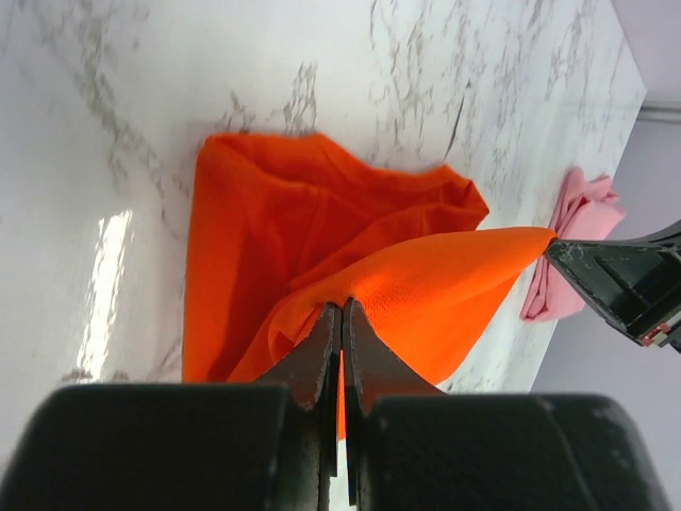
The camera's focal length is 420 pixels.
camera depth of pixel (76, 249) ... 17.4 centimeters
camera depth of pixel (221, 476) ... 2.9 centimeters
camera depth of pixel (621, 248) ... 29.8 centimeters
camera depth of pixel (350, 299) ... 14.4 centimeters
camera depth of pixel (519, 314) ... 59.0 centimeters
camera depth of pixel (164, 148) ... 18.6 centimeters
